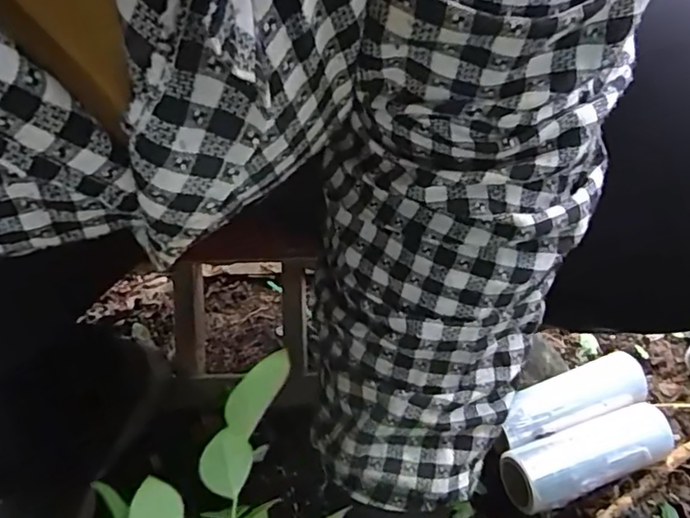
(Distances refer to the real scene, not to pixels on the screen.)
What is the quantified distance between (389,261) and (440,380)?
56 mm

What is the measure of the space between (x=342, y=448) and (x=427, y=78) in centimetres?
15.8

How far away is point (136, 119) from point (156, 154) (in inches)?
0.40

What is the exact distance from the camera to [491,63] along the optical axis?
17.3 centimetres

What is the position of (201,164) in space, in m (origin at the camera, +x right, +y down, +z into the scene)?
(-0.039, -0.025, 0.168)

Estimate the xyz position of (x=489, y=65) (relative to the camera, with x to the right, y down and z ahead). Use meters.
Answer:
(0.044, -0.057, 0.174)

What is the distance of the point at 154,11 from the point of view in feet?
0.454

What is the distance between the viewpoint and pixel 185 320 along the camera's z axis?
546 millimetres

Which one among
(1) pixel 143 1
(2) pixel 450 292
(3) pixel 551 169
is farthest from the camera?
(2) pixel 450 292

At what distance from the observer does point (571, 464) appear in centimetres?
44.4

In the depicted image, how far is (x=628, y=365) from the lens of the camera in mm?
523

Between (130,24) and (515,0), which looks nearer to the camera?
(130,24)

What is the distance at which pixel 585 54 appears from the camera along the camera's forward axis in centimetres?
17.8

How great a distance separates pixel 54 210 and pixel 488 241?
14.4 cm

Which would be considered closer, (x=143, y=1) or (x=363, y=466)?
(x=143, y=1)

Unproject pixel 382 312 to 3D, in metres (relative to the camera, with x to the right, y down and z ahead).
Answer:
(0.017, 0.023, 0.239)

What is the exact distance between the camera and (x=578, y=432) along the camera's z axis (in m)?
0.472

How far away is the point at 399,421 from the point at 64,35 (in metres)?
0.174

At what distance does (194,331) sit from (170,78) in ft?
1.408

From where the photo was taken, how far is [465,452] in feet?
0.813

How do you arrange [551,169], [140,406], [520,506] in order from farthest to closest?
1. [140,406]
2. [520,506]
3. [551,169]

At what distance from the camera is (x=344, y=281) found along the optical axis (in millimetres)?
255

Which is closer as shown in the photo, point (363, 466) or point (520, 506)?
point (363, 466)
